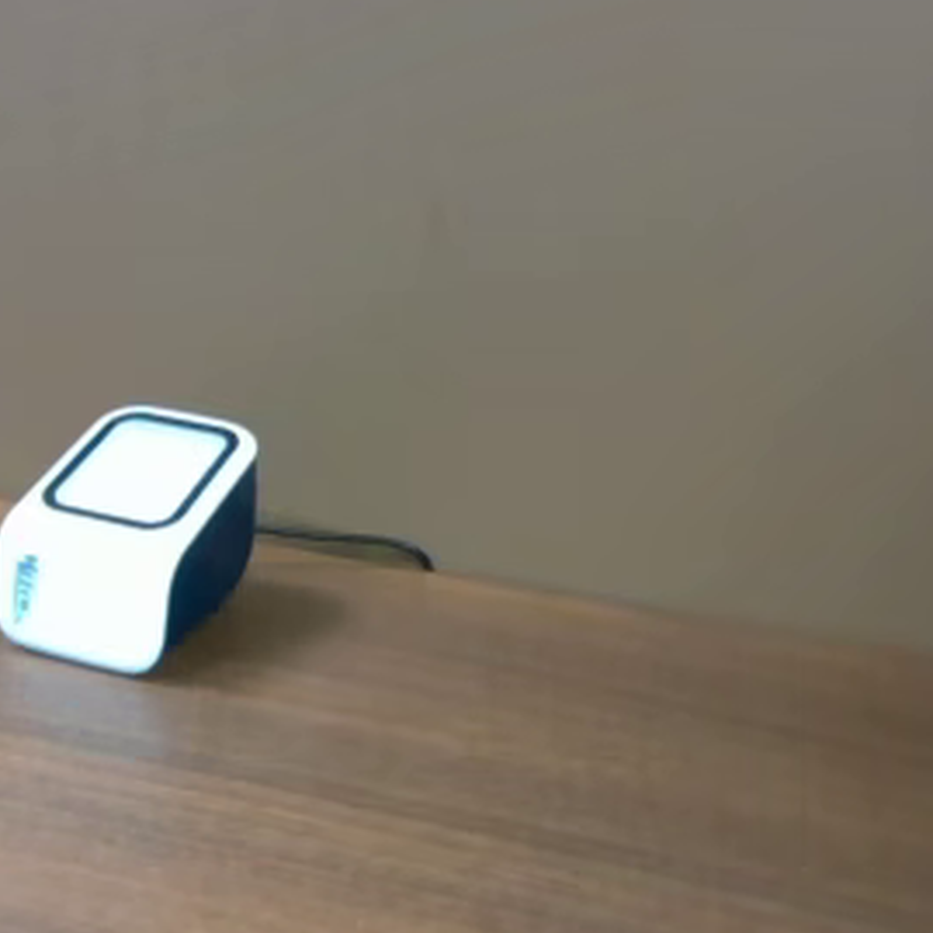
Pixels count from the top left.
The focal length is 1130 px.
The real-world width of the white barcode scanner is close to 11 cm.
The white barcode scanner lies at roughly 50 cm from the camera.
